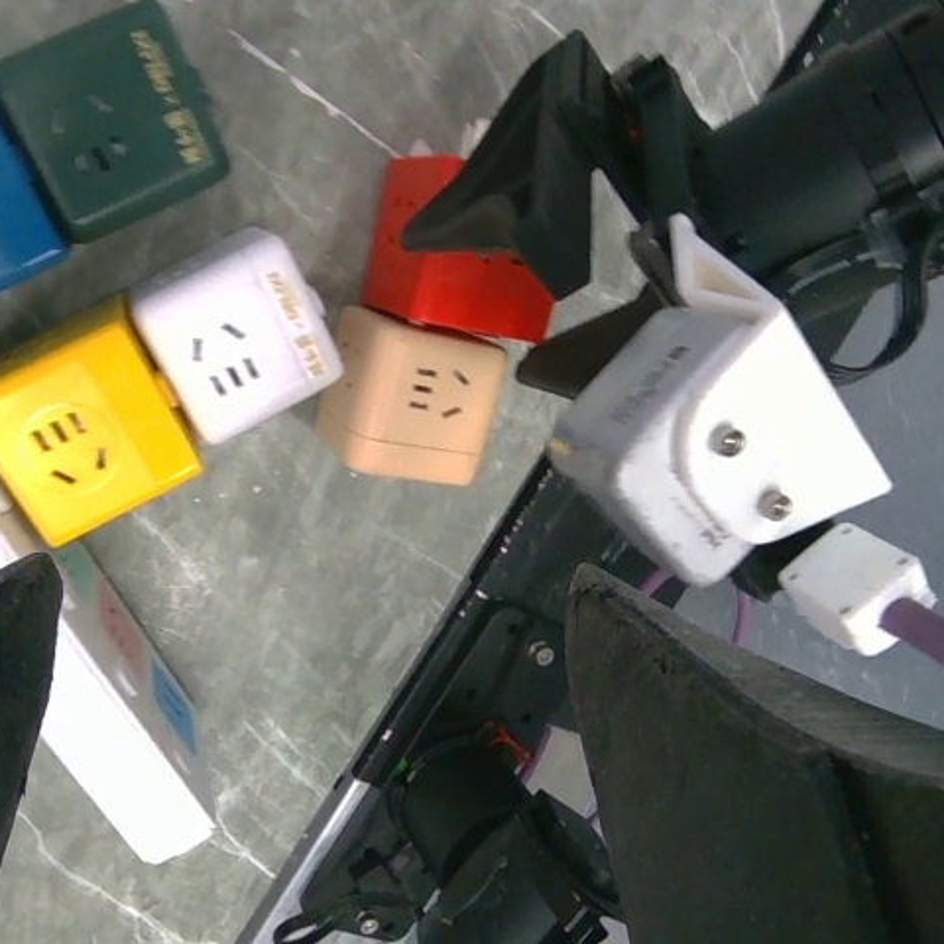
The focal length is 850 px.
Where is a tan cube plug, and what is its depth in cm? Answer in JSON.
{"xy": [404, 421], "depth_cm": 32.1}
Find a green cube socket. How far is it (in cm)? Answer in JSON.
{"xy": [103, 103], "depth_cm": 25.4}
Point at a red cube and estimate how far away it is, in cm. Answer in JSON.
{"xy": [474, 294], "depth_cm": 31.2}
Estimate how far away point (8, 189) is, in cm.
24.5
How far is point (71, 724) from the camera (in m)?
0.291
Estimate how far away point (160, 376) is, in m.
0.284
